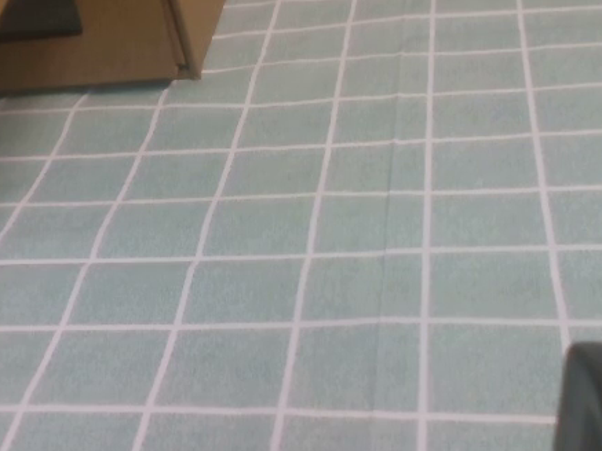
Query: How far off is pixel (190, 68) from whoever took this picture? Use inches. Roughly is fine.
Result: 18 inches
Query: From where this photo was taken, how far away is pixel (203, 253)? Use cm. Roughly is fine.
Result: 34 centimetres
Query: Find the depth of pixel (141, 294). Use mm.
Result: 331 millimetres
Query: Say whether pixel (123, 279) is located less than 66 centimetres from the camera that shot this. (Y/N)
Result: Y
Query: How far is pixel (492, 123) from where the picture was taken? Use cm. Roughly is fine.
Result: 38 centimetres
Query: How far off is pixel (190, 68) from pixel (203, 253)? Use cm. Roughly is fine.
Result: 14 centimetres
